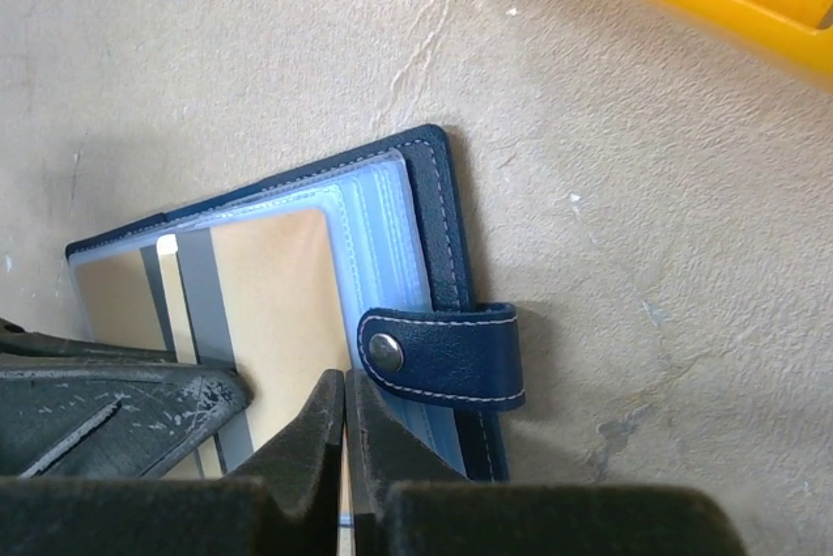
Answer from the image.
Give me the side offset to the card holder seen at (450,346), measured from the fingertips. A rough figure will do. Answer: From here, 2 cm to the right.
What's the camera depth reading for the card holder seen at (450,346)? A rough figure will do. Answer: Approximately 13 cm.
